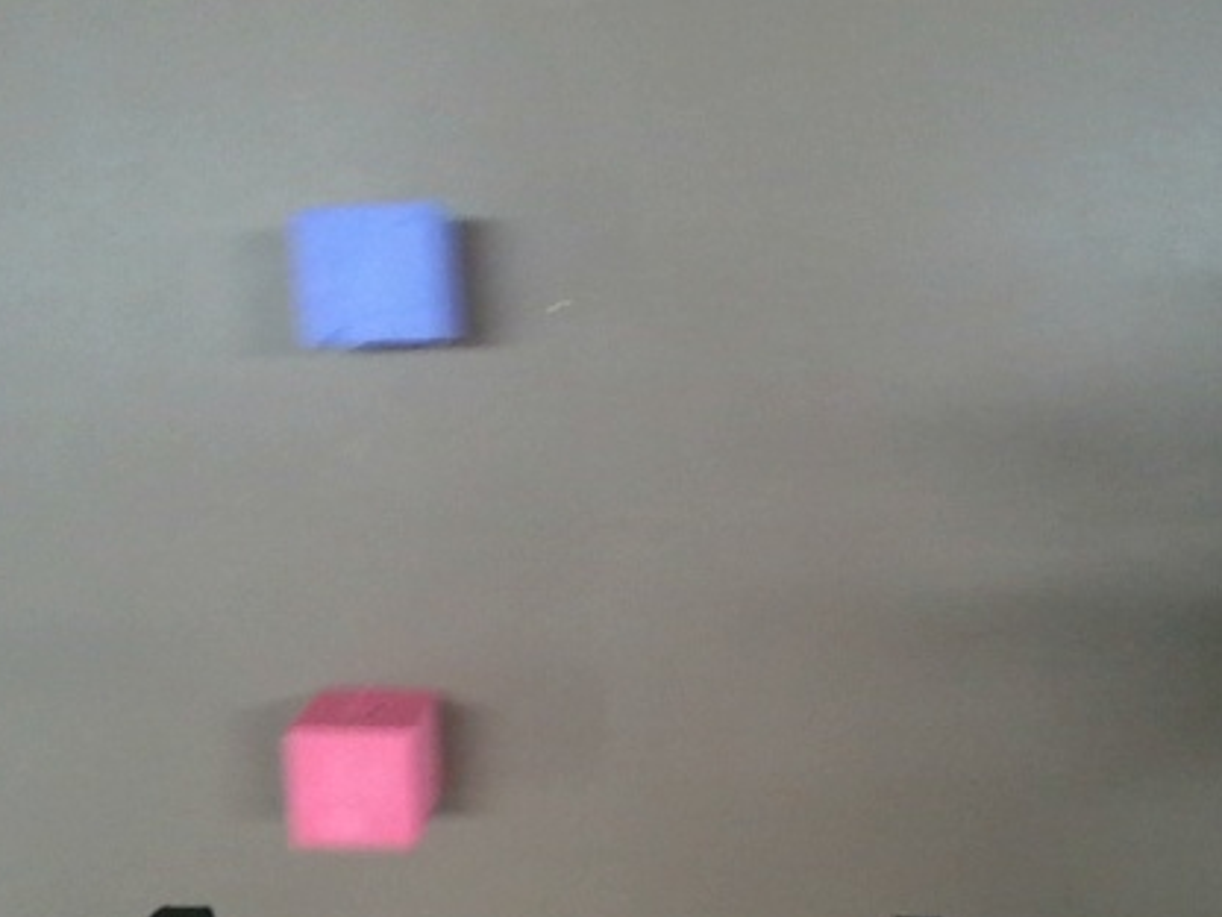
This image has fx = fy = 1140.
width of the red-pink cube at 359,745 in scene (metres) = 0.076
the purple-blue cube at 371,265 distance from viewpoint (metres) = 0.494
